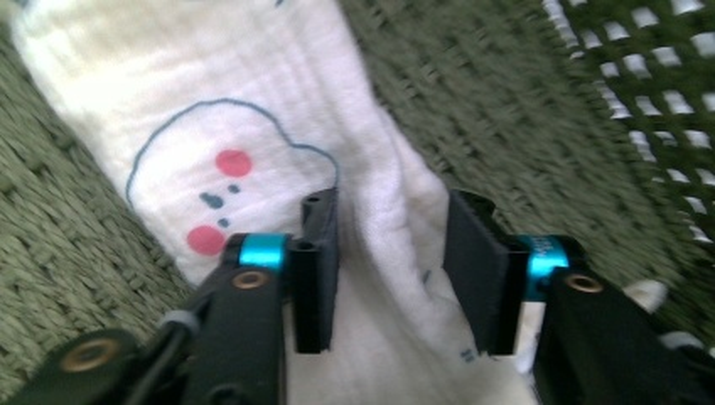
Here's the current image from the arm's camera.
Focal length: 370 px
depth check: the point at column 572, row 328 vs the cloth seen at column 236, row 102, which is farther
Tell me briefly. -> the cloth seen at column 236, row 102
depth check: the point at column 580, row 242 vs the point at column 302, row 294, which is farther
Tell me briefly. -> the point at column 580, row 242
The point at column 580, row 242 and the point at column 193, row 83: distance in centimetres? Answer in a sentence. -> The distance is about 13.5cm.
